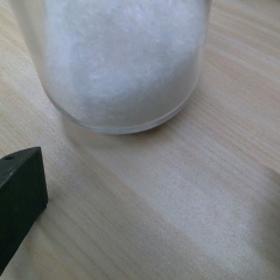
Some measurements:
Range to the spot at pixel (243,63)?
Approximately 6.0 inches.
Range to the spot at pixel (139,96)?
Approximately 4.0 inches.
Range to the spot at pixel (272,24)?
Approximately 6.6 inches.
